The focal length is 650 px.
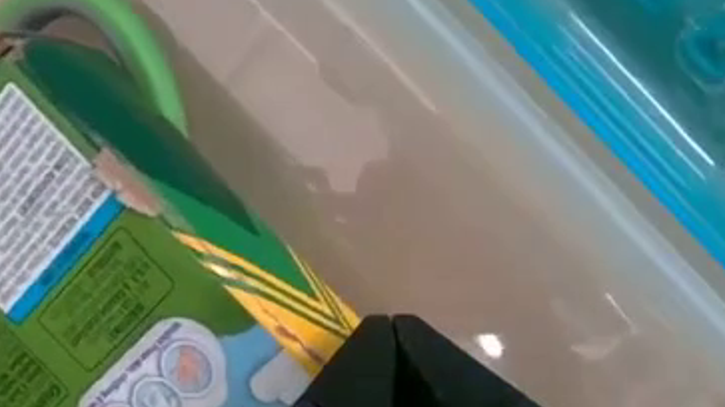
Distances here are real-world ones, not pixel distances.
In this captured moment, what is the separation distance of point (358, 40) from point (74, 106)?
0.178ft

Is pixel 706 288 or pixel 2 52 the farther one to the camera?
pixel 706 288

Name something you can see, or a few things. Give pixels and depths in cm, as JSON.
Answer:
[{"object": "yellow crayon box", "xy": [64, 310], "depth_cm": 10.9}, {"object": "green-handled scissors", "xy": [96, 16], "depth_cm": 12.9}]

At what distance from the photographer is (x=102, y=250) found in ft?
0.350

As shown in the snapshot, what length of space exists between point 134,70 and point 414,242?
6.6 centimetres

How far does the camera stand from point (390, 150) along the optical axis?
131mm

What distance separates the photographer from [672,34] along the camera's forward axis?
4.75 inches

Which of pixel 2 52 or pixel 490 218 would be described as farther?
pixel 490 218

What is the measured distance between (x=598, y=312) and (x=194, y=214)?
8.1 centimetres

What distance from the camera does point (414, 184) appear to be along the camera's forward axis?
13.1 centimetres

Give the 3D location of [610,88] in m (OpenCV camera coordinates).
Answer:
(0.046, -0.021, 0.123)

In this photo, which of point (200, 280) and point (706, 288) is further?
point (706, 288)

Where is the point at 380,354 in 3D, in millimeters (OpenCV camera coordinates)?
(2, 20, 87)

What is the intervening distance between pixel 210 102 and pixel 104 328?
5.1cm

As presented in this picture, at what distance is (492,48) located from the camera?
0.411 ft

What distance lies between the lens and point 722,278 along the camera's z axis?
0.126m

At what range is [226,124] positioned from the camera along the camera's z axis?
134 mm

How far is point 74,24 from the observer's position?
13.2 centimetres
